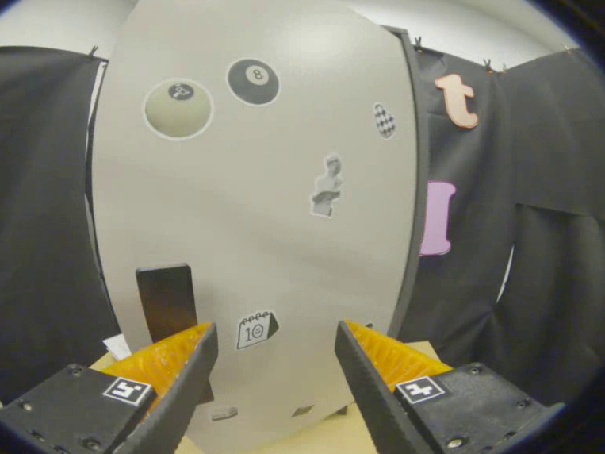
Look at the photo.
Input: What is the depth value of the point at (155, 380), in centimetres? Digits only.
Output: 7.8
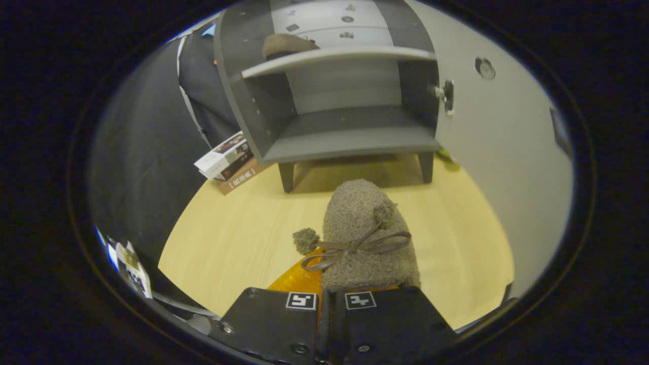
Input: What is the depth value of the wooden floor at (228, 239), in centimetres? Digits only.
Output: 30.8
